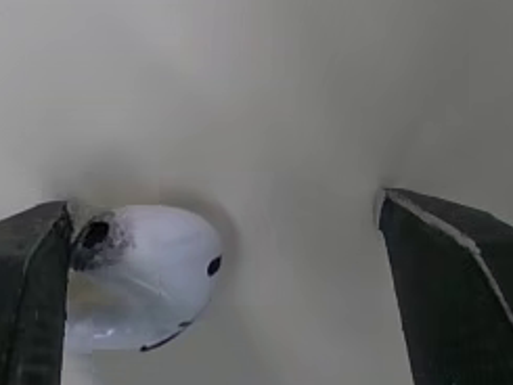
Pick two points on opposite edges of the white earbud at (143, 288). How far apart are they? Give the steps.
Actual size ≈ 1.9 cm
Opposite edges: (143, 206), (143, 350)
Size in pixels = 350 - 206 = 144 px
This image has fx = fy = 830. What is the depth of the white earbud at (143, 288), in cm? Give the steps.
Distance from the camera = focal length × actual size / size in pixels = 830 × 1.9 / 144 = 11.0 cm
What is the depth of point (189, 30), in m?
0.10
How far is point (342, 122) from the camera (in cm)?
10.1
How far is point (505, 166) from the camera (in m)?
0.10
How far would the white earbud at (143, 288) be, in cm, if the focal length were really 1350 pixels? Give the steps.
Distance from the camera = focal length × actual size / size in pixels = 1350 × 1.9 / 144 = 17.8 cm
